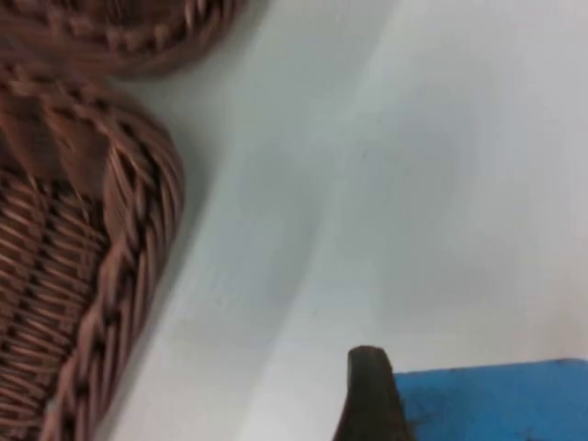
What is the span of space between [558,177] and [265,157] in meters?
0.130

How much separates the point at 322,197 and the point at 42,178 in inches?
4.60

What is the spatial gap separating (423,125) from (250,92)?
0.259ft

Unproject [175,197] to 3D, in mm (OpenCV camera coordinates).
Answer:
(-38, -12, 181)

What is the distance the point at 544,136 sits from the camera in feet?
0.827

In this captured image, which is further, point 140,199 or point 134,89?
point 134,89

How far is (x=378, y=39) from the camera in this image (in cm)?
25.6

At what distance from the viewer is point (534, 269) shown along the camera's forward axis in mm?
245

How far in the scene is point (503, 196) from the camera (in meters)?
0.249

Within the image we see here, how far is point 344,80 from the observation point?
0.253 meters

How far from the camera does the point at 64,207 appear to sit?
23.1 centimetres

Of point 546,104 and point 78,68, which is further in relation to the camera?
point 546,104

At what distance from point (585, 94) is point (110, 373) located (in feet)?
0.756

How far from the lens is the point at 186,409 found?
236 millimetres

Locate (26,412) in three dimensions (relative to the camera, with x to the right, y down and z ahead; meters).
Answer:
(-0.104, 0.069, 0.221)

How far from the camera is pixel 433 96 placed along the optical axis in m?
0.253

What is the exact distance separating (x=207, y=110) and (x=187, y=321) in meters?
0.093

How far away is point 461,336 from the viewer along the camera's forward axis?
0.241 metres

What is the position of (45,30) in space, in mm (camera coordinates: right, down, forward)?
(-80, -66, 182)

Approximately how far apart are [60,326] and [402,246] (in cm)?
14.6

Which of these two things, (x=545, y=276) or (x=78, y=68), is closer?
(x=78, y=68)
